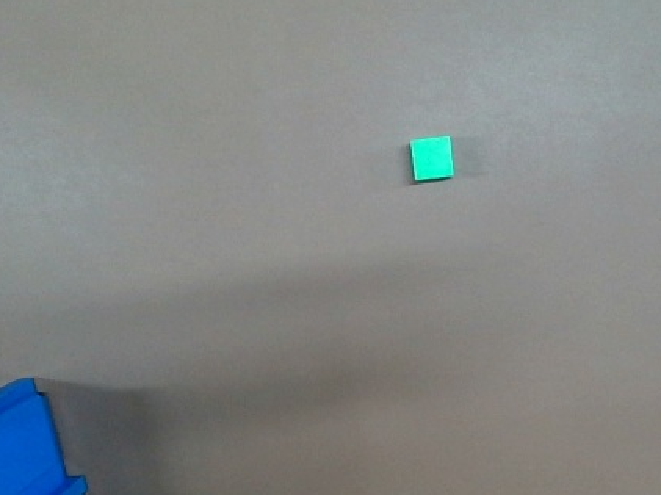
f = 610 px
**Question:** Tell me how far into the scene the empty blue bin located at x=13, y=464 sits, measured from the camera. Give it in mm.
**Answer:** about 569 millimetres

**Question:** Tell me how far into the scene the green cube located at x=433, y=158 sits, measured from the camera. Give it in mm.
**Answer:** about 533 millimetres

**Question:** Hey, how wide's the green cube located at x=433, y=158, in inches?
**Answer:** about 1.4 inches

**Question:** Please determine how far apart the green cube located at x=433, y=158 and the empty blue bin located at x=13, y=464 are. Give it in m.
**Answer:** about 0.486 metres

